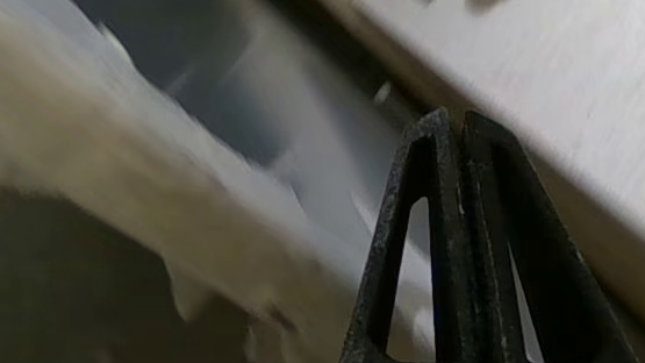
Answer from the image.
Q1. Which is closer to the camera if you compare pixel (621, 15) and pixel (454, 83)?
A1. Pixel (621, 15) is the nearer one.

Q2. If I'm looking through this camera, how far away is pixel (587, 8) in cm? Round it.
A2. 49 cm from the camera.

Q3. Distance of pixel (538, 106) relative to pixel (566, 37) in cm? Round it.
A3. Roughly 6 cm in a straight line.

